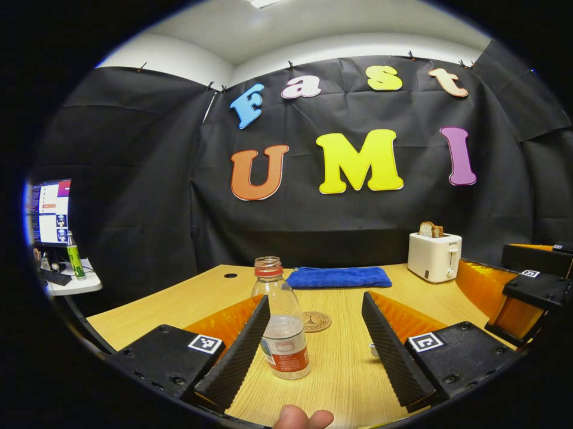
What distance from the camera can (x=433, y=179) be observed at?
57.0 cm

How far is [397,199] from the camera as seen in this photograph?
617 mm

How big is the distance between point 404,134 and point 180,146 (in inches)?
43.18

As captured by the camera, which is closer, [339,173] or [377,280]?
[377,280]

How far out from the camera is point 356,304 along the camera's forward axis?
386mm

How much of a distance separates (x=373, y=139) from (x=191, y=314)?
89.1cm

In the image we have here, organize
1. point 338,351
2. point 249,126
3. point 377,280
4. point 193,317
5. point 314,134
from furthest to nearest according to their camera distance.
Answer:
point 249,126 > point 314,134 > point 377,280 > point 193,317 > point 338,351

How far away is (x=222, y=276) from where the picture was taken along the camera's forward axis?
657mm

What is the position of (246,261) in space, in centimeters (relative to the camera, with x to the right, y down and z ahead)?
(-18.9, 24.1, 83.1)

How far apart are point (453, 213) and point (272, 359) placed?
0.819m

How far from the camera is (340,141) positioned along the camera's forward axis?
700 mm

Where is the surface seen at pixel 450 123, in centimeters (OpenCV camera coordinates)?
(69.8, -48.5, 51.1)

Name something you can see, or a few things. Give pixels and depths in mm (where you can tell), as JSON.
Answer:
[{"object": "coaster", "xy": [315, 321], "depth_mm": 330}, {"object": "water bottle", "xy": [281, 325]}]

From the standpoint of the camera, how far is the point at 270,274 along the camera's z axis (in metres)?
0.180

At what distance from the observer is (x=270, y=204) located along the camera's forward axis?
0.789 m

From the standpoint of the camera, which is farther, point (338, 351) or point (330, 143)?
point (330, 143)

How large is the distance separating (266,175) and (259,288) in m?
0.697

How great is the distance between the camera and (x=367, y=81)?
2.198 feet
